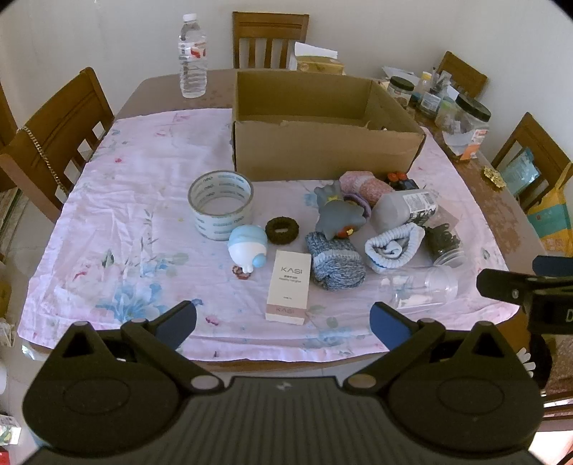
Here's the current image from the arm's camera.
Input: What depth would a depth sensor at the camera report for pixel (277, 241)?
Output: 0.330 m
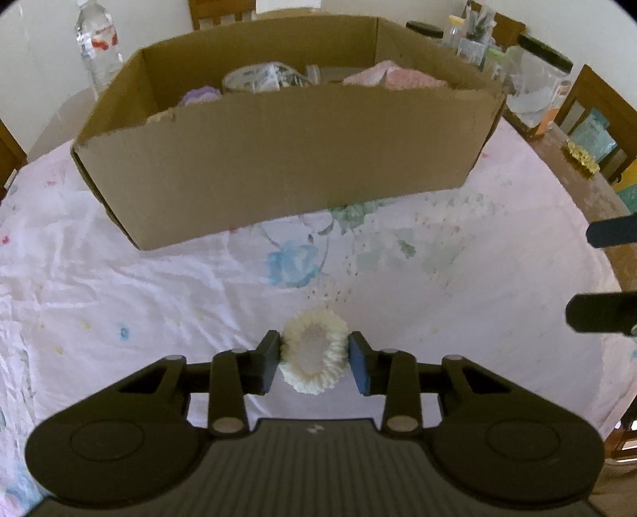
Input: What depth would a depth sensor at the camera report for pixel (131, 216)?
Output: 0.169 m
